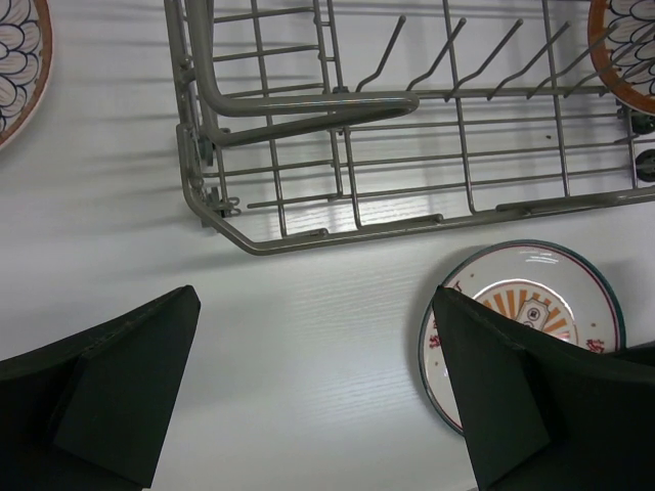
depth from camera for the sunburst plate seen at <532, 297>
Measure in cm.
39.1 centimetres.
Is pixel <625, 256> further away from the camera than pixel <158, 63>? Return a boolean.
True
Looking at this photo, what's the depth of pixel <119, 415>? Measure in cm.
9.5 centimetres.
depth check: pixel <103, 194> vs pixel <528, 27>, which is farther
Pixel <528, 27>.
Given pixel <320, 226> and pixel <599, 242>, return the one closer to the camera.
Pixel <320, 226>.
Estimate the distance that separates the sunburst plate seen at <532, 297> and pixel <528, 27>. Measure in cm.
26.7 centimetres.
